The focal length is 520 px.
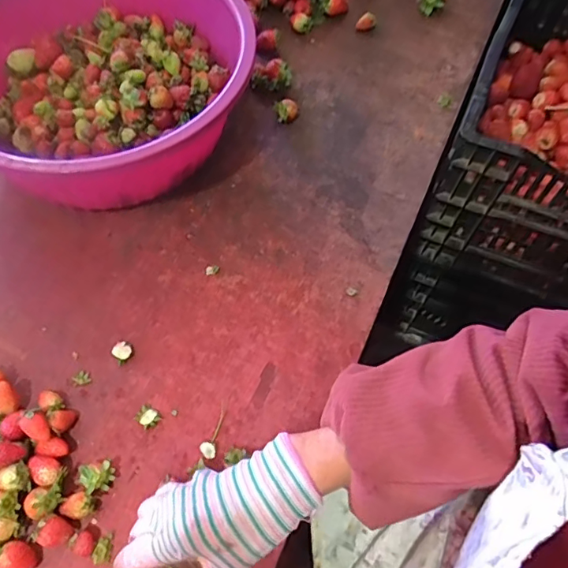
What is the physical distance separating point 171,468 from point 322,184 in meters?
0.343

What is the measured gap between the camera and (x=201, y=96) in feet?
1.917

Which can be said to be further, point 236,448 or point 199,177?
point 199,177

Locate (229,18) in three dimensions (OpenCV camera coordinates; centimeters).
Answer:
(-6.1, -29.2, 57.1)

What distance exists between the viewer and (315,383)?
484mm

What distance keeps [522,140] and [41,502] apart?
676 mm

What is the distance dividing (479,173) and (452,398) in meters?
0.339

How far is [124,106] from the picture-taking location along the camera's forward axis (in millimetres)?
553

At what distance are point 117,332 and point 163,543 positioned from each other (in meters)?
0.229

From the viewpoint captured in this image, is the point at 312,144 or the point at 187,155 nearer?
the point at 187,155

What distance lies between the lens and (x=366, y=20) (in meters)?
0.716

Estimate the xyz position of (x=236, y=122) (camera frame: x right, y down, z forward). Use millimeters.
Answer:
(-59, -197, 632)

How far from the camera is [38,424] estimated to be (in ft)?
1.365

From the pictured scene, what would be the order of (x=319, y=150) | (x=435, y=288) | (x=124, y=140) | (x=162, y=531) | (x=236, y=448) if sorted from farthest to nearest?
(x=435, y=288), (x=319, y=150), (x=124, y=140), (x=236, y=448), (x=162, y=531)

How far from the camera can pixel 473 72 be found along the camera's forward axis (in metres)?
0.696

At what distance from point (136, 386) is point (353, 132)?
15.47 inches

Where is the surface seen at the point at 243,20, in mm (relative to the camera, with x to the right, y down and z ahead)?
(-44, -278, 549)

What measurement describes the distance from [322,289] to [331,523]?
0.743ft

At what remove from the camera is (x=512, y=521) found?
11.81 inches

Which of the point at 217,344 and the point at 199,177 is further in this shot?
the point at 199,177

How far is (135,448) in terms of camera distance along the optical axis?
1.445ft

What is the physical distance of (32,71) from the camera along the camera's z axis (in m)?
0.600

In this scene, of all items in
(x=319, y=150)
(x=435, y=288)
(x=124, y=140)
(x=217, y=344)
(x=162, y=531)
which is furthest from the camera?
(x=435, y=288)
